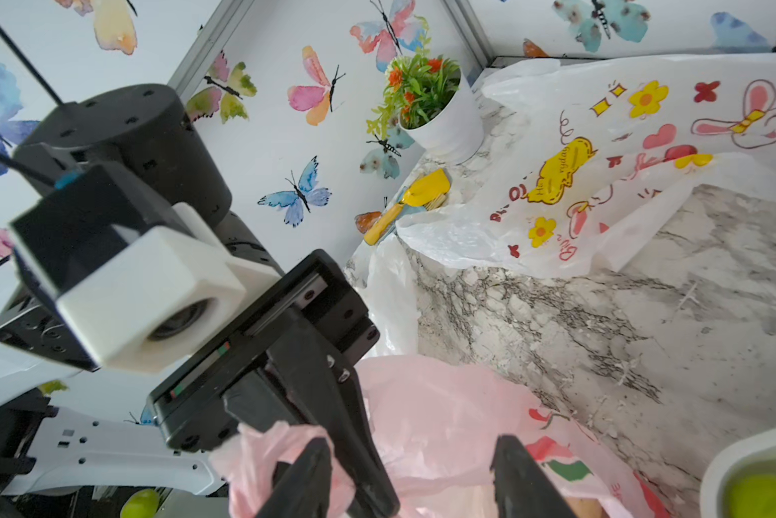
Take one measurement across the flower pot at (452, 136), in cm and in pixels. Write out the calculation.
True size ≈ 10.7 cm
Edge pixels: (427, 151), (477, 107)
Size in pixels = √((477 - 427)² + (151 - 107)²) = 67 px
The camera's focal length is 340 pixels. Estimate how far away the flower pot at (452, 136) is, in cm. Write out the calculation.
Distance = focal length × true size / size in pixels = 340 × 10.7 / 67 = 54.3 cm
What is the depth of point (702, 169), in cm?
29.0
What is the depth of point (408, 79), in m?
0.491
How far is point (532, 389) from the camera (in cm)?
38.5
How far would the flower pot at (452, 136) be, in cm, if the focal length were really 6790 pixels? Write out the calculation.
Distance = focal length × true size / size in pixels = 6790 × 10.7 / 67 = 1084.4 cm
